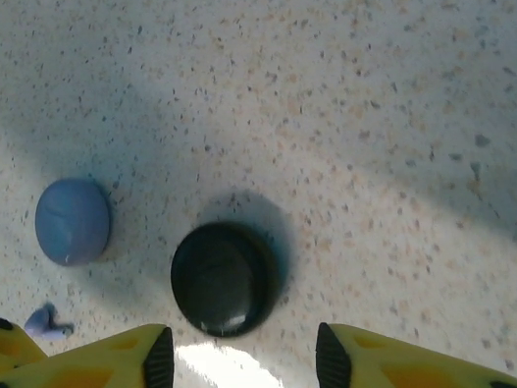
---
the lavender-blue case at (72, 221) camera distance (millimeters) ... 200
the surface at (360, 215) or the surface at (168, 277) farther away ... surface at (168, 277)
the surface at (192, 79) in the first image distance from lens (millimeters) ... 186
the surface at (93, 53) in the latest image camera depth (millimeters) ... 219
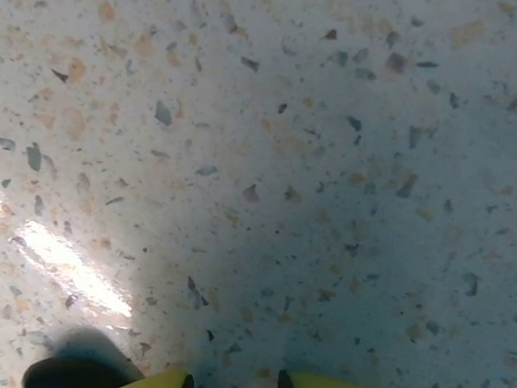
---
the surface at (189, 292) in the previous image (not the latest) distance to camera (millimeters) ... 158
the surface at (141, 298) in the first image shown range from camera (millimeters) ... 197
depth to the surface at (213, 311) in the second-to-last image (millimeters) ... 154
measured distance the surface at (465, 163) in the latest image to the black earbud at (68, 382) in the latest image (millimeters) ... 84
